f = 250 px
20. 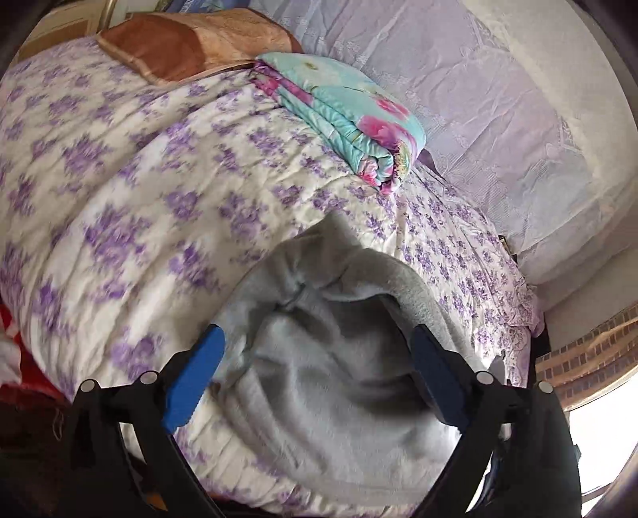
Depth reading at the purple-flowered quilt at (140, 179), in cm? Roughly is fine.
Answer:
21
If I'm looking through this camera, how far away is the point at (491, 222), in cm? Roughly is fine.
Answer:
75
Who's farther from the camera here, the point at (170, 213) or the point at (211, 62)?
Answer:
point at (211, 62)
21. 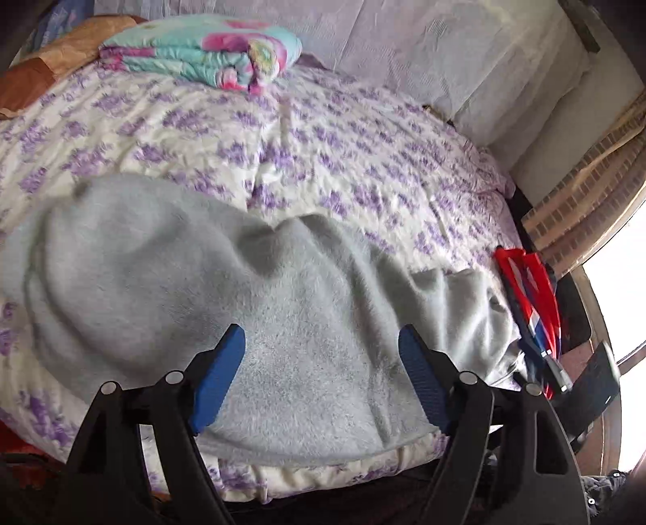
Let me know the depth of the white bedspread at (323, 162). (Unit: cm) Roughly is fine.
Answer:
38
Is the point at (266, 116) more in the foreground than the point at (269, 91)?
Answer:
yes
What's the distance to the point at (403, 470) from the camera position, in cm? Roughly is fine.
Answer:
18
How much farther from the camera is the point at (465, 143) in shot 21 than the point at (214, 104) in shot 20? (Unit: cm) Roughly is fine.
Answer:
44
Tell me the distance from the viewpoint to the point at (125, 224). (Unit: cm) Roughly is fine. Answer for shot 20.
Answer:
19
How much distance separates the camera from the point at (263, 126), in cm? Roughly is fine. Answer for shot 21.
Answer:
35
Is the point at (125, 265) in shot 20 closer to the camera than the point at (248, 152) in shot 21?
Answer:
yes
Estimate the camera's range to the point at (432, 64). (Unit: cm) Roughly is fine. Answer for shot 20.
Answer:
54
